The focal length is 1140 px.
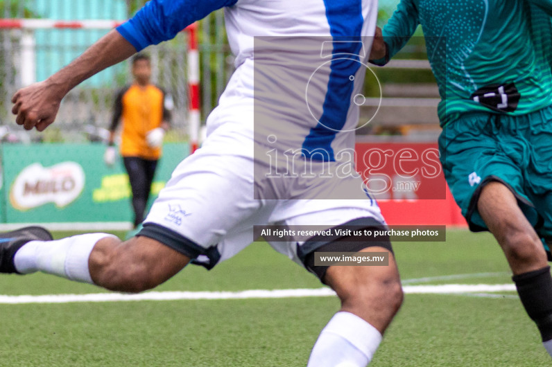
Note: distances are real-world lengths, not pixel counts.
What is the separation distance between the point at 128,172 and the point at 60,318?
537cm

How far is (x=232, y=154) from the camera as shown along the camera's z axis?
3448 mm

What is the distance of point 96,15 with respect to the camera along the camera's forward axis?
52.5ft

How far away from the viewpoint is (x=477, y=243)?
12.2m

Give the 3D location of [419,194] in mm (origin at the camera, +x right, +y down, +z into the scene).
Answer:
(1601, 128, 12627)

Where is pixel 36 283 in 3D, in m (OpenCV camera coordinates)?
(-1.86, 0.78, 9.06)

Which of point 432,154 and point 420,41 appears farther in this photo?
point 420,41

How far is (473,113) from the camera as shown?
382 centimetres

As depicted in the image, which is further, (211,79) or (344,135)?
(211,79)

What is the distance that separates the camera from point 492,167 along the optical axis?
372 cm

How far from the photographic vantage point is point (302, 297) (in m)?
7.76

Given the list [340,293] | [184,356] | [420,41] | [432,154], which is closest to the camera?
[340,293]

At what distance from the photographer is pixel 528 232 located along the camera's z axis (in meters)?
3.58

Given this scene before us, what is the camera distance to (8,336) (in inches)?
247

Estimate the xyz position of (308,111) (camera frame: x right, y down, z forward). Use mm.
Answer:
(102, -225, 3529)

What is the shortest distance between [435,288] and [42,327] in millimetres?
2921

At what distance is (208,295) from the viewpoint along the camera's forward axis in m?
7.98

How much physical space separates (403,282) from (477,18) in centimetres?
477

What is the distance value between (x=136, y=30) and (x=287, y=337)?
2942mm

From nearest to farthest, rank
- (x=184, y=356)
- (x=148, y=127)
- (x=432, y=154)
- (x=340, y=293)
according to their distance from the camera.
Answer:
(x=340, y=293)
(x=184, y=356)
(x=432, y=154)
(x=148, y=127)

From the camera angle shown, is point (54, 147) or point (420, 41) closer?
point (54, 147)

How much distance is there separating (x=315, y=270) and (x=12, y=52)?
12435 mm

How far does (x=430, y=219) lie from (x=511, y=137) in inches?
407
